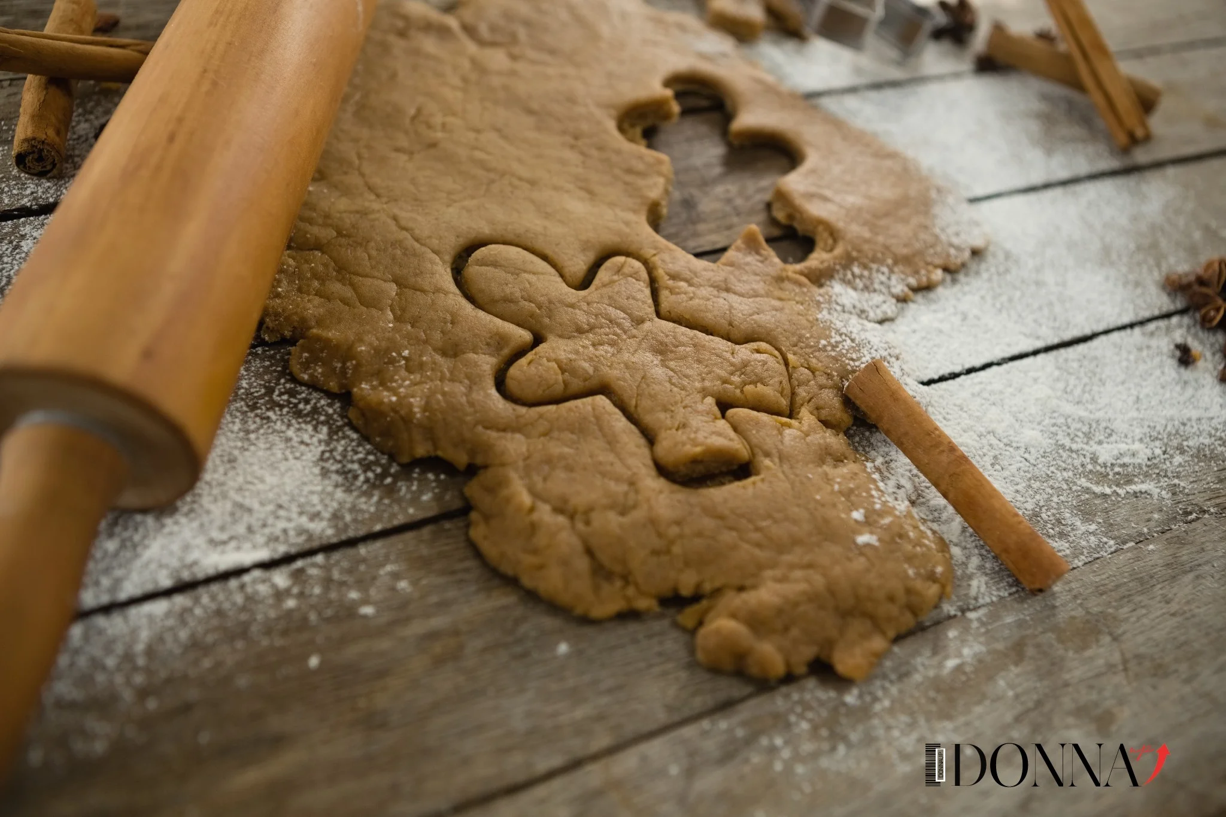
From one end to the other, the gingerbread man shape cut in dough at pixel x=629, y=358 is roughly 9.7 cm.
In the real world, the longest dimension of the cinnamon stick at pixel x=956, y=478 is about 7.6 cm.
A grasp on the cinnamon stick at pixel x=956, y=478 requires a jaw opening of about 1.2 cm.
Of the two, the cut-out hole in dough at pixel x=720, y=179 and the gingerbread man shape cut in dough at pixel x=629, y=358, the one nearest the camera is the gingerbread man shape cut in dough.
The camera sees the cinnamon stick at pixel x=956, y=478 at a depth of 31.3 cm.
